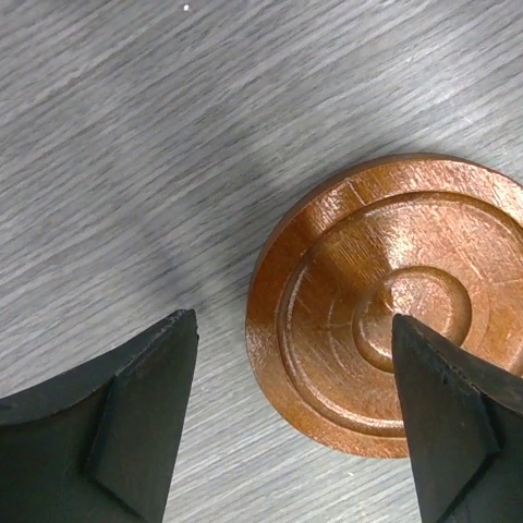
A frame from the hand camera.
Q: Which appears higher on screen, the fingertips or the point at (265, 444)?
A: the fingertips
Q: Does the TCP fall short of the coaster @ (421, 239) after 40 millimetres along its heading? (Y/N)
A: N
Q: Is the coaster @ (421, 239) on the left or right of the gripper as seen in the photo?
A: right
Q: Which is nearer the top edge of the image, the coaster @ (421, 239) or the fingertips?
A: the coaster @ (421, 239)
